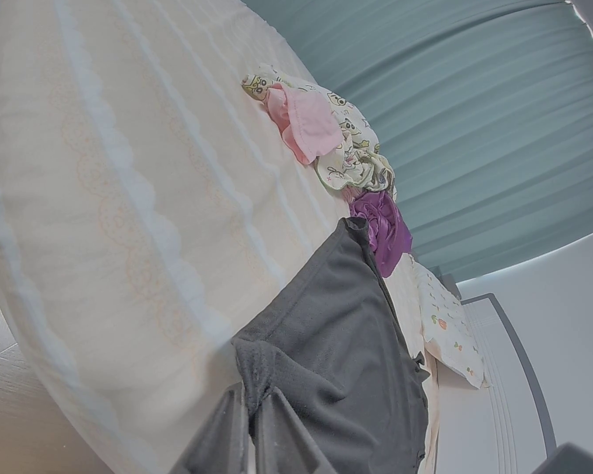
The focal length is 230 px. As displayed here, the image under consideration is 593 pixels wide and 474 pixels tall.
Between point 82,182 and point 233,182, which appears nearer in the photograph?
point 82,182

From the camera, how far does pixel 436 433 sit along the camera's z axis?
58.4cm

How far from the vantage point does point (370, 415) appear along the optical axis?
21.9 centimetres

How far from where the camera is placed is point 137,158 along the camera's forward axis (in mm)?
110

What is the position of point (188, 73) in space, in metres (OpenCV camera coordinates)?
(-0.101, -0.173, 0.194)

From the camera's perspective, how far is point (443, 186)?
1465mm

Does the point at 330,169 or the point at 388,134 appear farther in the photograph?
the point at 388,134

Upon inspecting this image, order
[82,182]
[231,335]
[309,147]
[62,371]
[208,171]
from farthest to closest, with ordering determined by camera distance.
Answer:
[309,147] → [208,171] → [231,335] → [82,182] → [62,371]

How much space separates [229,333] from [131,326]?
0.182 ft

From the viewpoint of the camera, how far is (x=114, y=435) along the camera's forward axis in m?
0.054

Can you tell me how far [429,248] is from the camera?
1639 millimetres

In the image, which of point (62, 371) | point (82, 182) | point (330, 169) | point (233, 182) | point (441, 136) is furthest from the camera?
point (441, 136)

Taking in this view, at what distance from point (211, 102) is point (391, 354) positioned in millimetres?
434

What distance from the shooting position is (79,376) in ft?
0.177

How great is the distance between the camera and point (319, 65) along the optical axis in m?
1.438

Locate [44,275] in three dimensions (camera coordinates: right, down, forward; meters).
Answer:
(-0.101, 0.012, 0.057)

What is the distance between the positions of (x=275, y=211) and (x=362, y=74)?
5.497 ft

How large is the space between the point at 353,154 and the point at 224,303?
1.345ft

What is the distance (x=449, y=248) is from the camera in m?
1.583

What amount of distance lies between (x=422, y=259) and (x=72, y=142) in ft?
6.403

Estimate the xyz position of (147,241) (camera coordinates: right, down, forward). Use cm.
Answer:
(-7.3, 0.1, 9.7)

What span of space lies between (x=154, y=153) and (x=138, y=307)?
95 mm

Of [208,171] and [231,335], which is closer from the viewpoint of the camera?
[231,335]
